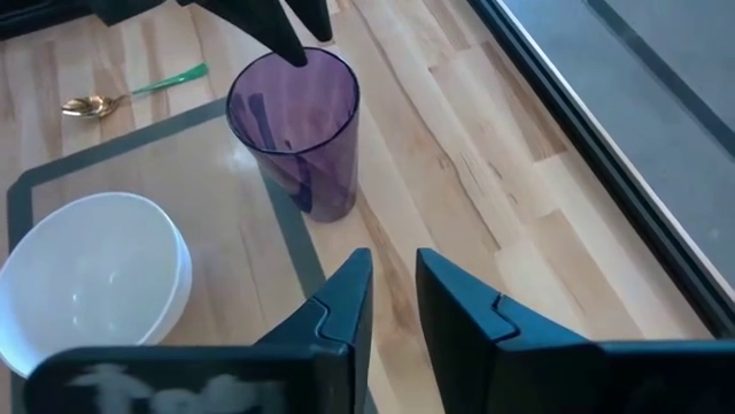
Question: Which half of the picture (right or left) would you mask so that the part of the white bowl @ [95, 274] disappears?
Answer: left

Question: Is a right pan the correct fix for the white bowl @ [95, 274] being off-centre?
Answer: no

